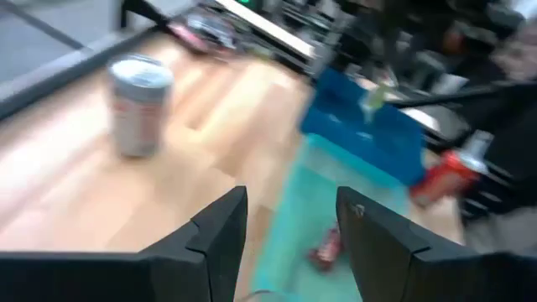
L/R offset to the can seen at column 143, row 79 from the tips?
left by 0.148 metres
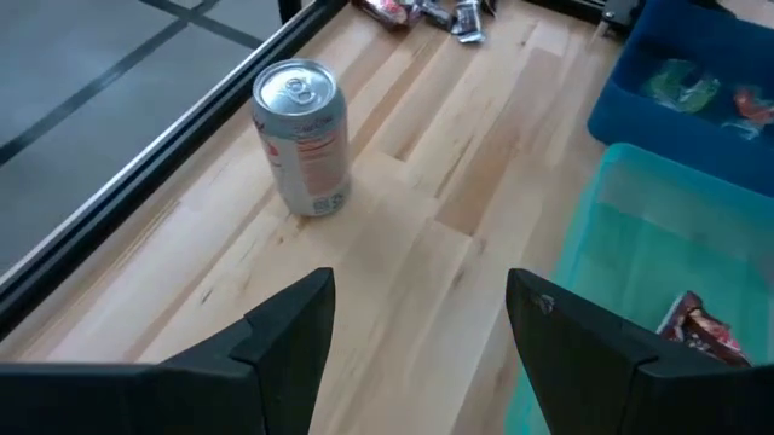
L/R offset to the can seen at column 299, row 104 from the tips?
left by 0.069 metres
